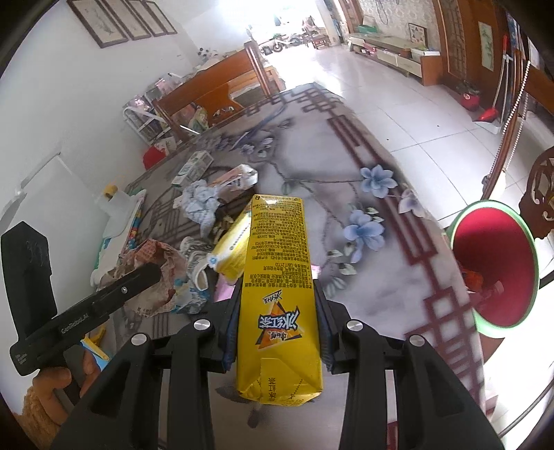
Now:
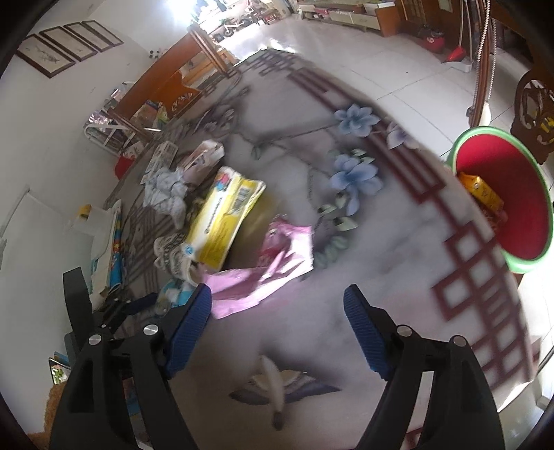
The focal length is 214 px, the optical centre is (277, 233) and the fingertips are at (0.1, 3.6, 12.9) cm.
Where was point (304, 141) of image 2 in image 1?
[330, 189]
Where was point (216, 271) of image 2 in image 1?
[232, 283]
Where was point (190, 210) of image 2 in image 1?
[218, 224]
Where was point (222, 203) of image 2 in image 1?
[249, 227]
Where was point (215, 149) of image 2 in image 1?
[250, 174]
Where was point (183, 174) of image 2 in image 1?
[219, 191]
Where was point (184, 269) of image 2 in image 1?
[195, 269]
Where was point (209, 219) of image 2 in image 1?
[236, 238]
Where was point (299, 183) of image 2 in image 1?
[317, 226]
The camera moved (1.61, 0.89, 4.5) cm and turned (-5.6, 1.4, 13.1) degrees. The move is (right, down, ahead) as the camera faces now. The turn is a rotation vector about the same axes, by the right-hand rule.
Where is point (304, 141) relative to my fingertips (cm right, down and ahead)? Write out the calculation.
Match in image 1: (330, 189)
Lens distortion: too large to triangulate
Estimated depth ≈ 26.3 cm
Right of the camera ≈ 3.6 cm
Down from the camera ≈ -12.3 cm
From the fingertips = (right, down, depth) - fingertips = (3.6, -12.3, 26.3) - (0.1, 3.6, 12.9) = (3.5, -15.9, 13.4) cm
Is that point where the fingertips would close? no
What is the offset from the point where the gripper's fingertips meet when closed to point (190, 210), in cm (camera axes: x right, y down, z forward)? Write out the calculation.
Match in image 1: (218, 224)
Lens distortion: too large to triangulate
Estimated depth ≈ 28.6 cm
Right of the camera ≈ -12.4 cm
Down from the camera ≈ -3.3 cm
From the fingertips = (right, down, depth) - fingertips = (-12.4, -3.3, 28.6) - (0.1, 3.6, 12.9) = (-12.5, -6.9, 15.7) cm
Is that point where the fingertips would close? no
